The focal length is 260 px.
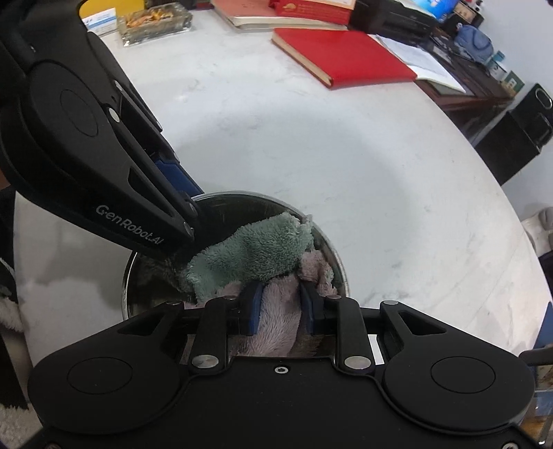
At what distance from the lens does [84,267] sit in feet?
0.586

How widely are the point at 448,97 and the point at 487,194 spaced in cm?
37.2

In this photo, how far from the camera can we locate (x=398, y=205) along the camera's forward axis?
0.266 m

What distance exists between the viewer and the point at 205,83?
0.297 meters

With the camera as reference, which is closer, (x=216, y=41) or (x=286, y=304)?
(x=286, y=304)

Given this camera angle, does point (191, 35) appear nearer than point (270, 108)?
No

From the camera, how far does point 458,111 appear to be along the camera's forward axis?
0.630 meters

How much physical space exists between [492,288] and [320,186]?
0.267 m

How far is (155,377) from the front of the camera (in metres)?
0.048

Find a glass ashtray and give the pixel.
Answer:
[153,24]

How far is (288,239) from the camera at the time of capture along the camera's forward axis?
133 millimetres

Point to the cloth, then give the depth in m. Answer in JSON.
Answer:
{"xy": [255, 251], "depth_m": 0.134}

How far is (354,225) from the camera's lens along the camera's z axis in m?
0.243

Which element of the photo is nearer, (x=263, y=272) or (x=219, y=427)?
(x=219, y=427)

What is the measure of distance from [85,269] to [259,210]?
0.554 ft

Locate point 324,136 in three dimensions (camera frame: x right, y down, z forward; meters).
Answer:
(0.050, -0.109, 0.288)

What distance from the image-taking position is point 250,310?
0.307 feet

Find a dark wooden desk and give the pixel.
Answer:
(484, 86)

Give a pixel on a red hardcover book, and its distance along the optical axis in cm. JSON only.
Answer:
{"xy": [341, 57], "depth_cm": 36.1}

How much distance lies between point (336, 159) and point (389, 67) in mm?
295

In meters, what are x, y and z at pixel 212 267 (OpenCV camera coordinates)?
(-0.036, 0.020, 0.134)
